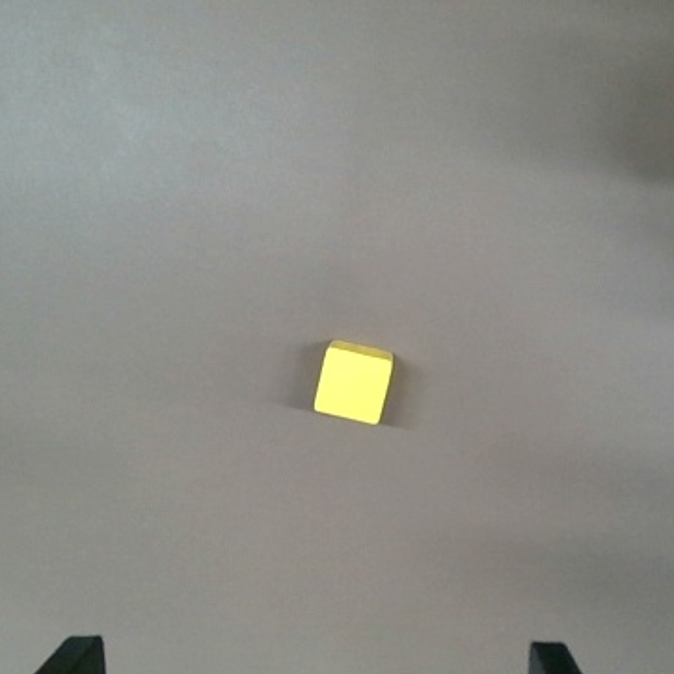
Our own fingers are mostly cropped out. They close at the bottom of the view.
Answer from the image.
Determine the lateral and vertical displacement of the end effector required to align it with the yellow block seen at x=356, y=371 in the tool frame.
right 0.3 cm / up 3.6 cm
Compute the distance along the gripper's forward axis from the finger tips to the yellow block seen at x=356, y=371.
roughly 36.8 cm
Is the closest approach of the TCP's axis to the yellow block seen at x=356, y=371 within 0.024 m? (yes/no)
no
